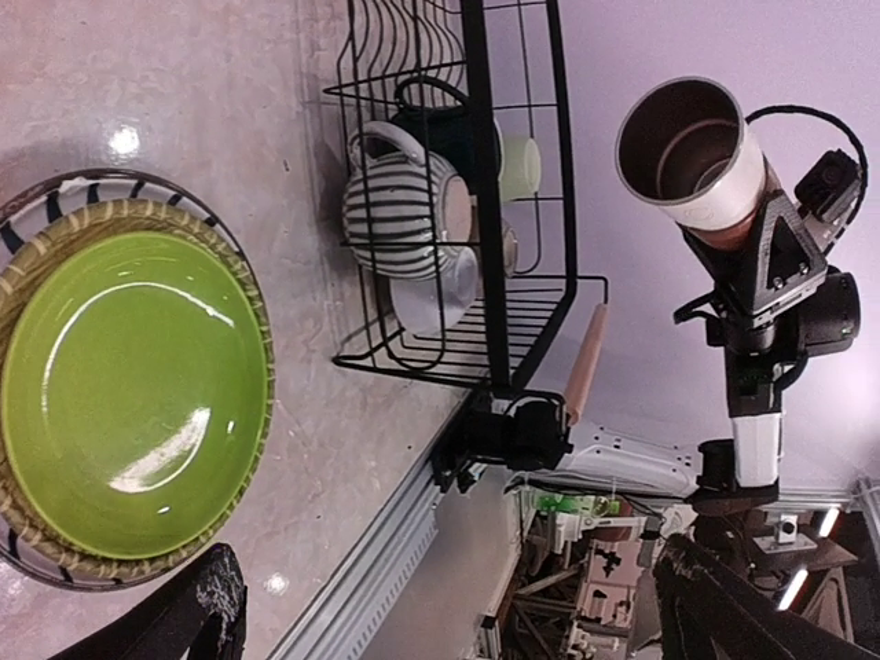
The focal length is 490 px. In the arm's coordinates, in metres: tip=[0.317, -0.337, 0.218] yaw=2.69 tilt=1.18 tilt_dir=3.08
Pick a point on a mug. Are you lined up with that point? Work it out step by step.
Mug: at (392, 193)
Spot straight below the gripper: (83, 443)
Offset right in the picture ≈ 0.208 m
Offset up in the picture ≈ 0.123 m
Picture right, in the arm's axes = (cos(yaw), sin(yaw)) = (cos(2.69), sin(2.69)) = (-0.900, 0.436)
Picture up, in the arm's axes = (-sin(yaw), cos(yaw)) = (-0.436, -0.900)
Move = offset right × picture right + offset up × picture up = 0.208 × (-0.900, 0.436) + 0.123 × (-0.436, -0.900) = (-0.241, -0.020) m
New position = tip + move = (0.317, -0.337) + (-0.241, -0.020) = (0.076, -0.357) m
Distance to move = √((-0.241)² + (-0.020)²) = 0.242 m
Lined up (within 0.02 m)? 0.242 ≥ 0.02, so no
